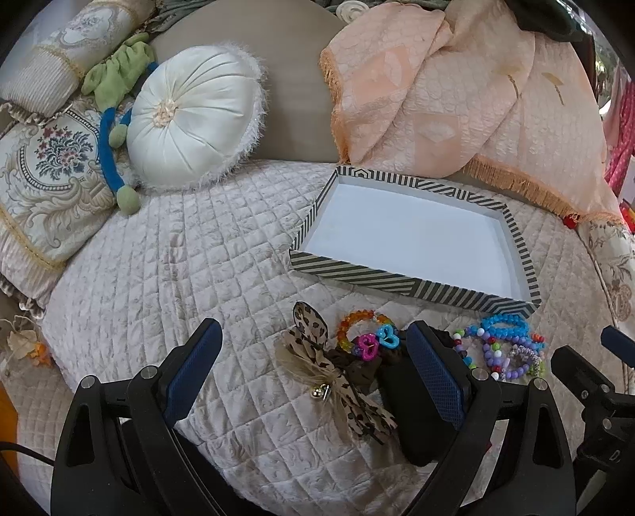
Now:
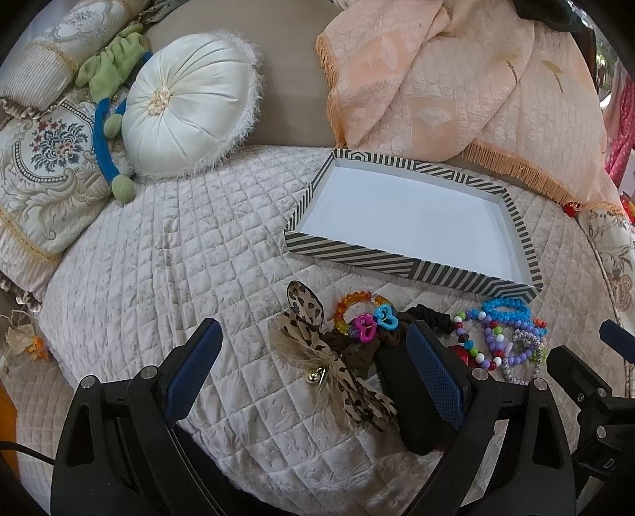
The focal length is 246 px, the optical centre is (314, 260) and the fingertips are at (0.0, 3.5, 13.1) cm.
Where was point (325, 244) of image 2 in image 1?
[329, 263]
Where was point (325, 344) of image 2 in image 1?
[329, 362]
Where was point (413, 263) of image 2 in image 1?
[414, 283]
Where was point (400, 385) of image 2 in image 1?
[400, 399]
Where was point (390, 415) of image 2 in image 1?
[390, 429]
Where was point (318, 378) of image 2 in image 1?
[321, 393]
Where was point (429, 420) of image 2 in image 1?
[428, 431]
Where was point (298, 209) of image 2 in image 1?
[302, 227]
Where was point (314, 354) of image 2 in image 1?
[318, 371]
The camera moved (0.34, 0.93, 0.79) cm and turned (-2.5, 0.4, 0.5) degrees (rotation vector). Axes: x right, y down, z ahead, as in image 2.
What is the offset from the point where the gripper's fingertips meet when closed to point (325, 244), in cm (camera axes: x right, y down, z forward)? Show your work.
Match in image 1: (329, 263)
Lens distortion: small
With the camera's turn undone = (329, 263) rotated by (2.5, -0.4, -0.5) degrees = (327, 252)
Parallax in y = 252 − 244 = 8 px, too small to triangulate
Depth by eye ≈ 26.4 cm
Right of the camera = (x − centre x) × depth / focal length = (325 − 314) × 26.4 / 246 = 1.2 cm
Down from the camera = (y − centre y) × depth / focal length = (244 − 260) × 26.4 / 246 = -1.7 cm
From the fingertips = (right, down, depth) − fingertips = (1.2, -1.7, 26.4) − (0.0, 3.5, 13.1) = (1.2, -5.2, 13.3) cm
Between the fingers? no
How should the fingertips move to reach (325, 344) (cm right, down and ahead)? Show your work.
Match in image 1: (329, 362)
Lens distortion: small
With the camera's turn undone = (329, 362) rotated by (2.5, -0.4, -0.5) degrees = (328, 349)
Parallax in y = 349 − 344 = 5 px, too small to triangulate
Depth by eye ≈ 19.5 cm
Right of the camera ≈ 1.0 cm
Down from the camera ≈ 7.0 cm
From the fingertips = (right, down, depth) − fingertips = (1.0, 7.0, 19.5) − (0.0, 3.5, 13.1) = (1.0, 3.5, 6.4) cm
Between the fingers? no
